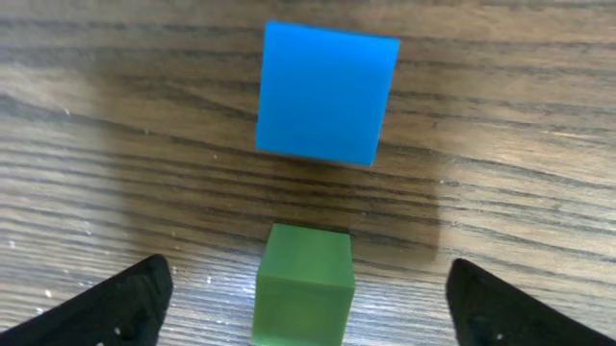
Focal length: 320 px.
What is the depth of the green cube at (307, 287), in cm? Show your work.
Real size ~ 2.5 cm
Endpoints: (256, 283), (353, 291)
Size in pixels = sqrt((353 - 256)**2 + (291 - 283)**2) = 97 px
Depth = focal length * real size / size in pixels = 320 * 2.5 / 97 = 8.2 cm
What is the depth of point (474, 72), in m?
0.09
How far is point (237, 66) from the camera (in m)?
0.09
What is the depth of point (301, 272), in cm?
8.4
